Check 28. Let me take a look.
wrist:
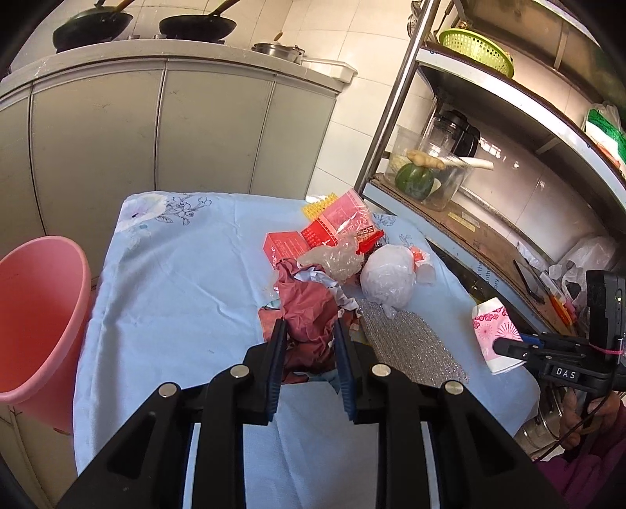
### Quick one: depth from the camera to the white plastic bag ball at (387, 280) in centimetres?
22.4

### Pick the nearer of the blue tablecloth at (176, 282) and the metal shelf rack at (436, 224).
blue tablecloth

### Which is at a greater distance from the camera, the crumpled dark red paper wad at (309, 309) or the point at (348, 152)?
point at (348, 152)

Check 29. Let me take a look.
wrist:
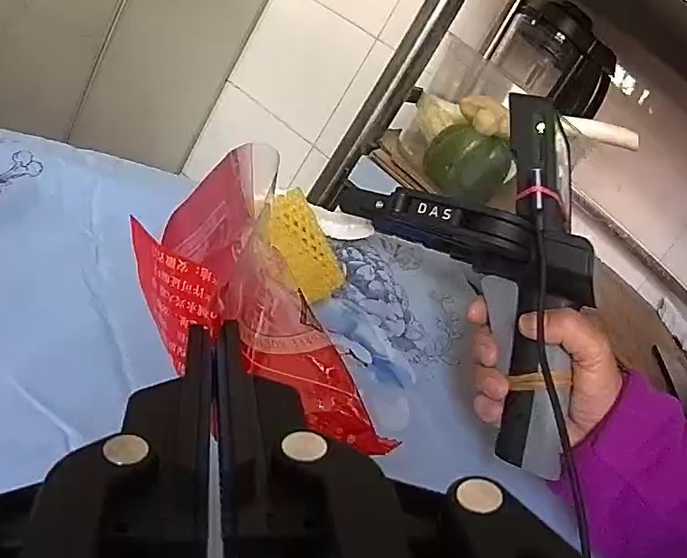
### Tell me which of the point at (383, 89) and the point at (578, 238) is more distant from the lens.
point at (383, 89)

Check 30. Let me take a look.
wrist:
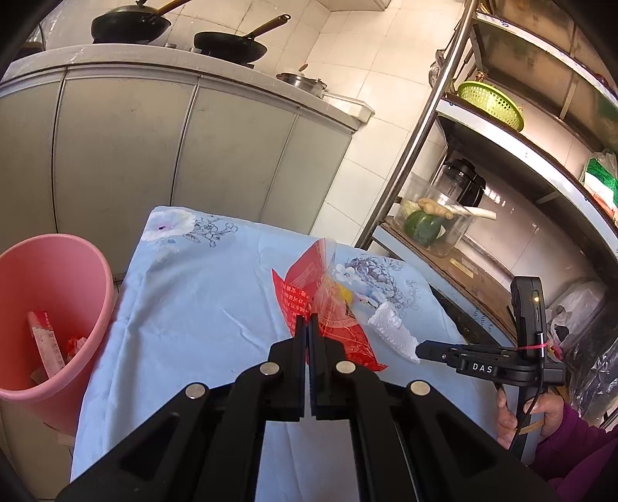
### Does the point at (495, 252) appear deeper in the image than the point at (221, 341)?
yes

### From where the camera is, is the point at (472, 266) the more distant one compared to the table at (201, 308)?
yes

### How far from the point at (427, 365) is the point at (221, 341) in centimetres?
26.7

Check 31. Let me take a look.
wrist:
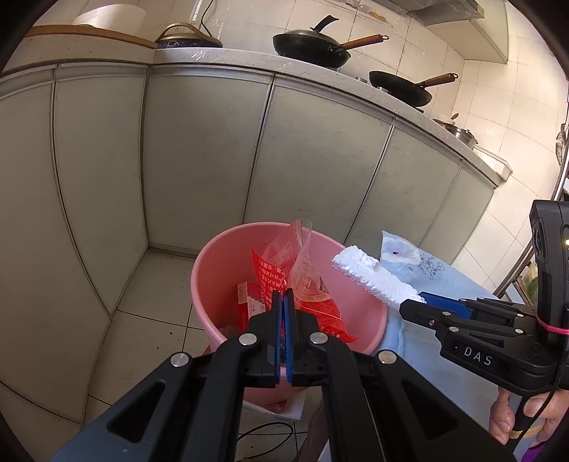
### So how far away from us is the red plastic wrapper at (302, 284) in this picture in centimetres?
15.5

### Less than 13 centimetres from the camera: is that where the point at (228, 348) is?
yes

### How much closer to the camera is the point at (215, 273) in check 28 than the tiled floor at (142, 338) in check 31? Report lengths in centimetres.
28.5

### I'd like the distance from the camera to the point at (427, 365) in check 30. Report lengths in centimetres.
27.9

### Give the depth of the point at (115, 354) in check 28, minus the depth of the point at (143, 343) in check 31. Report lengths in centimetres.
-37.7

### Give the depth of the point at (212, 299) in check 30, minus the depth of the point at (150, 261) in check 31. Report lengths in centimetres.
-51.9

